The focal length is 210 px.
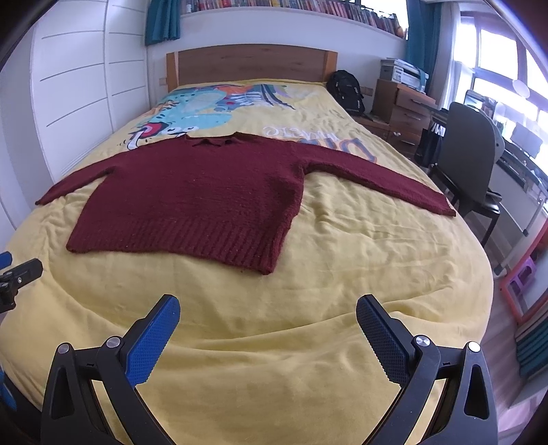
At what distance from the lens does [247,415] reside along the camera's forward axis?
11.9cm

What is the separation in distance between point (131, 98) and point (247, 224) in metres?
1.97

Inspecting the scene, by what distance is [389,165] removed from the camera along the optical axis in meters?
0.56

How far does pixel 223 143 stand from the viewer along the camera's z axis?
54.9 centimetres

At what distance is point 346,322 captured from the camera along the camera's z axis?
0.737 feet

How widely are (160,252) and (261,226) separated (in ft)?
0.52

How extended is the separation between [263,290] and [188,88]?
1855mm

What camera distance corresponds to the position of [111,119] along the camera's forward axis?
1.13m

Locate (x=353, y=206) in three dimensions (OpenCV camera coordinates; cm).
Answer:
(16.1, -5.3, 38.5)

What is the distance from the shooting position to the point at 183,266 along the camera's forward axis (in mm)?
269

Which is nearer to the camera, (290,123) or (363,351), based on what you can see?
(363,351)

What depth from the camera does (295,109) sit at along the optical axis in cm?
104.5

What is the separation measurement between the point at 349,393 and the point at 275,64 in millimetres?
2073

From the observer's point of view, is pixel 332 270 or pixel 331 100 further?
pixel 331 100

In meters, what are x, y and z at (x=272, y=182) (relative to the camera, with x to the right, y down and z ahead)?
(0.005, -0.099, 0.401)

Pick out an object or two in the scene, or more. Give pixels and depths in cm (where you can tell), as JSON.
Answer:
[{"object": "dark chair", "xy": [469, 161]}, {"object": "black backpack", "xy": [345, 90], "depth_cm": 142.3}]

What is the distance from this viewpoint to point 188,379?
153 mm

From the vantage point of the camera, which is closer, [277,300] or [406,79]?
[277,300]
